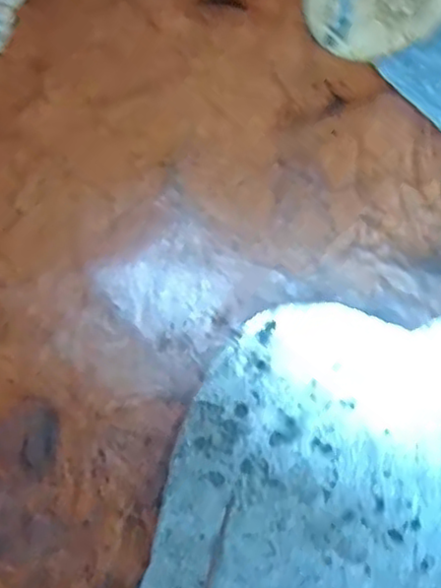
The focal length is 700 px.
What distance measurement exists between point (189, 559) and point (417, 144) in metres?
0.360

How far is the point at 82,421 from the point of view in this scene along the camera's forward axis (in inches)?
20.63

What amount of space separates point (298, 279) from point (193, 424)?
135mm

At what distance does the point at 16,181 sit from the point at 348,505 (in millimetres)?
366

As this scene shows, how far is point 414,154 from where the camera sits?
21.51 inches

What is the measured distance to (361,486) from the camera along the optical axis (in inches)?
18.97

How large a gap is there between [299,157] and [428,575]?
32.8 centimetres

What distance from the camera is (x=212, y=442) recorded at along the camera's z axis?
0.507 m

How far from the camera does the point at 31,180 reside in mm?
587

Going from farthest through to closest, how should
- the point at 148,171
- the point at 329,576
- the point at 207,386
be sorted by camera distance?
the point at 148,171 > the point at 207,386 > the point at 329,576

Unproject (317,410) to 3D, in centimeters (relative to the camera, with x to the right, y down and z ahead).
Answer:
(7.1, 8.5, 50.3)

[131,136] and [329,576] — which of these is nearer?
[329,576]

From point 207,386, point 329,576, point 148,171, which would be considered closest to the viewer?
point 329,576

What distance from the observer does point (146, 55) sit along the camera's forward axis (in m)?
0.594

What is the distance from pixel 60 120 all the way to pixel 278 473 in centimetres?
33.5

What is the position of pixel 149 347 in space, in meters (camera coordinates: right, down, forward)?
(-0.053, 0.040, 0.531)

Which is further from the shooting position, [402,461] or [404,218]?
[404,218]

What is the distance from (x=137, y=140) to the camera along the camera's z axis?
58.0 centimetres

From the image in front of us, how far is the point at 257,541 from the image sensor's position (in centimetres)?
48.2

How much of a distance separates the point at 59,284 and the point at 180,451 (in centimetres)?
16.3

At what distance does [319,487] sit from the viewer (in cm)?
48.7

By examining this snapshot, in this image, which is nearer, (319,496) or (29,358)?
(319,496)

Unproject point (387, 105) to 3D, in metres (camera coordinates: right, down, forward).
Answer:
(0.138, -0.156, 0.566)
